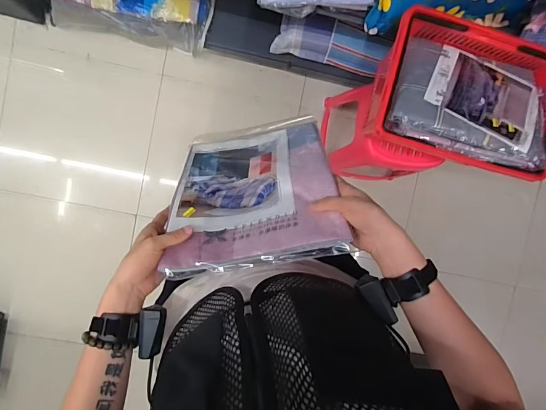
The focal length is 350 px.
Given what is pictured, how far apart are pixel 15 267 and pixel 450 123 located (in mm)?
1715

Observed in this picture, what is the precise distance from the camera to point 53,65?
1444mm

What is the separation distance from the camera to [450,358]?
0.46 meters

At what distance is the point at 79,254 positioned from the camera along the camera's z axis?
1591 millimetres

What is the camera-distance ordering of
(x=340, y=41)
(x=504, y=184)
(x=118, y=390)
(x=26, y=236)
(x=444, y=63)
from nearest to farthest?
1. (x=118, y=390)
2. (x=444, y=63)
3. (x=340, y=41)
4. (x=26, y=236)
5. (x=504, y=184)

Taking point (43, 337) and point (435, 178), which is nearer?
point (43, 337)

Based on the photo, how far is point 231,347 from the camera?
1.219ft

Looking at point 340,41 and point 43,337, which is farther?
point 43,337

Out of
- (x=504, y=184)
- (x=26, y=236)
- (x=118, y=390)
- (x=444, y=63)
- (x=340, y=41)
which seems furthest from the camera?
(x=504, y=184)

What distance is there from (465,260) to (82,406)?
6.273 ft

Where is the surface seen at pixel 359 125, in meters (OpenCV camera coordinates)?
(0.280, -0.258, 1.147)

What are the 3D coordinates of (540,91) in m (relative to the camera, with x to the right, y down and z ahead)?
(0.702, -0.300, 0.956)

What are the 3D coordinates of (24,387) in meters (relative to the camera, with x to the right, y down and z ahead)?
(-1.104, 0.811, 1.516)

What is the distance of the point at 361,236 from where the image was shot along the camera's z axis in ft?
1.66

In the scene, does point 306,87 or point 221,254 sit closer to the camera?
point 221,254

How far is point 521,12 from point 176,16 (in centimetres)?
110.0

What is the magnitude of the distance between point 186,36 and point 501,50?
1018 mm

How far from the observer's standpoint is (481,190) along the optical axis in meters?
1.80

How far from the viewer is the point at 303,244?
1.617 ft

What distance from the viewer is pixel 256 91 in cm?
153.7

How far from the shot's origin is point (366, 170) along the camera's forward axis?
161.9 cm

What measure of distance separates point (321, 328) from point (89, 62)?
1471 millimetres

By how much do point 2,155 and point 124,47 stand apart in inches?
27.06
